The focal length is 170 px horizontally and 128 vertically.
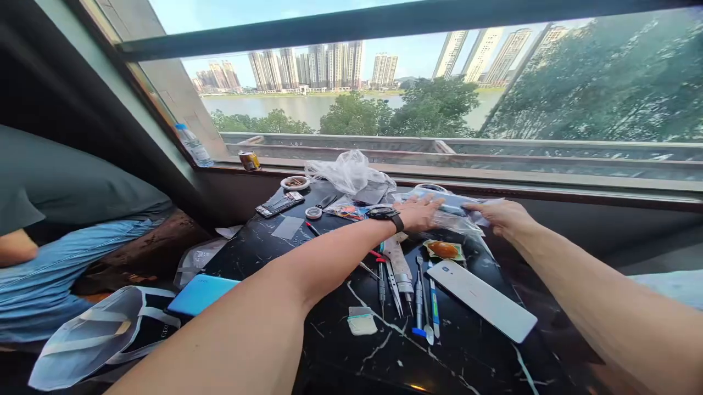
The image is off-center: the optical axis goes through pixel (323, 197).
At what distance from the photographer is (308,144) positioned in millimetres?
1113

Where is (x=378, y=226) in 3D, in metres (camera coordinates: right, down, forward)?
(0.083, 0.057, 0.257)

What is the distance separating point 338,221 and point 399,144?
837 mm

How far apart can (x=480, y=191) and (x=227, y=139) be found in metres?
1.393

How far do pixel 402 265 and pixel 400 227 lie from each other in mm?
109

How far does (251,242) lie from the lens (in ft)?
1.323

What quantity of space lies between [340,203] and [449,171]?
55.2cm

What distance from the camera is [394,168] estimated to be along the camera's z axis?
0.728 metres

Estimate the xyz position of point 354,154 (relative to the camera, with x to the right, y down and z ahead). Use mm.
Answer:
(96, -178, 526)

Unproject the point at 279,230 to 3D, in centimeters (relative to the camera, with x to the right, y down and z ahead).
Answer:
(-10.9, 10.8, 43.4)

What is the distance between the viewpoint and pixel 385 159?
0.757m

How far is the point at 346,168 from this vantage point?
0.549 metres

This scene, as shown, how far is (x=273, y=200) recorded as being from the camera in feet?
1.742

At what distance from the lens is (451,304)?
0.945 feet

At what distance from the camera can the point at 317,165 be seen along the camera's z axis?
1.937 ft

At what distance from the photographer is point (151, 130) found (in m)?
0.606
